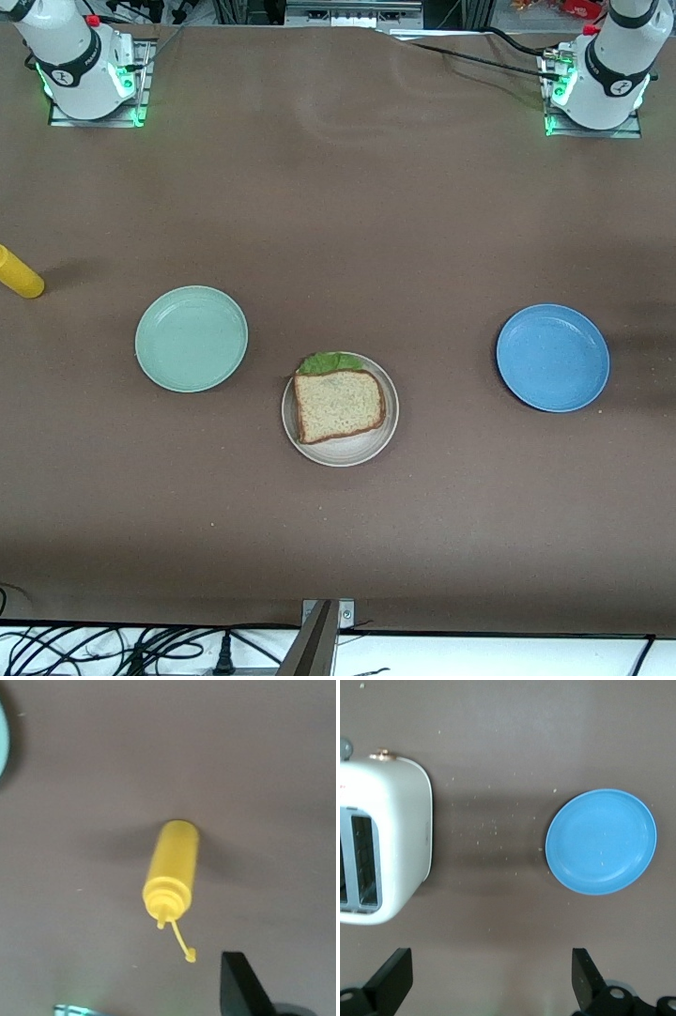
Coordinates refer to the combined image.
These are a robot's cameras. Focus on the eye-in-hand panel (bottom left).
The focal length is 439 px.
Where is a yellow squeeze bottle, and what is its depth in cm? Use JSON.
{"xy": [172, 868], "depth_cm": 43.2}
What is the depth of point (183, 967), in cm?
64.6
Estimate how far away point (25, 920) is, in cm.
67.3
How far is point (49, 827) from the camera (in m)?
0.593
